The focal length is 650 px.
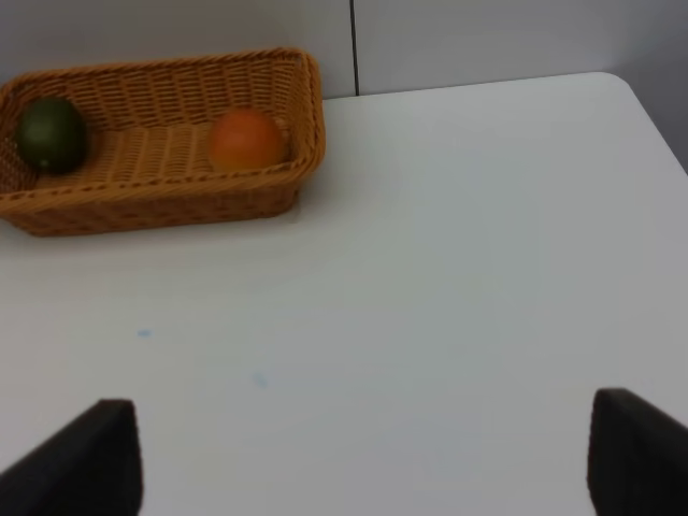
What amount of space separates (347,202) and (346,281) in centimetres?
9.0

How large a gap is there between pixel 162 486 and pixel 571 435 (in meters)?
0.25

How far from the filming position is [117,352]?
0.47 metres

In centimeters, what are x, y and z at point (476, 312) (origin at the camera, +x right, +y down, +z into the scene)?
(9.7, 3.6, 47.1)

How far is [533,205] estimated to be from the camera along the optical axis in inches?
21.33

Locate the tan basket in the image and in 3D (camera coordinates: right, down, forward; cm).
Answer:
(162, 204), at (-14.3, -4.5, 51.4)

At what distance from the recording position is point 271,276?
1.671ft

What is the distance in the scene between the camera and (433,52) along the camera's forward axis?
0.65m

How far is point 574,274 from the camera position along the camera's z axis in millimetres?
488

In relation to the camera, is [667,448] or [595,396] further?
[595,396]

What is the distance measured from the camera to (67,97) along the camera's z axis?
61.7 cm

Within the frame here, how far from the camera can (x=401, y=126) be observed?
0.63m

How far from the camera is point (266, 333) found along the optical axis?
471 millimetres

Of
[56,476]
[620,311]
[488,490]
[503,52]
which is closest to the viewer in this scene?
[56,476]

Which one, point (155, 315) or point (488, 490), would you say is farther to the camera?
point (155, 315)

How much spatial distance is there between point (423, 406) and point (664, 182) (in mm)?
299

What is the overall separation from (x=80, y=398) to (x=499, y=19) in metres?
0.50

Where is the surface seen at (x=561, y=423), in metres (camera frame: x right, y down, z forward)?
(0.136, 0.100, 0.408)
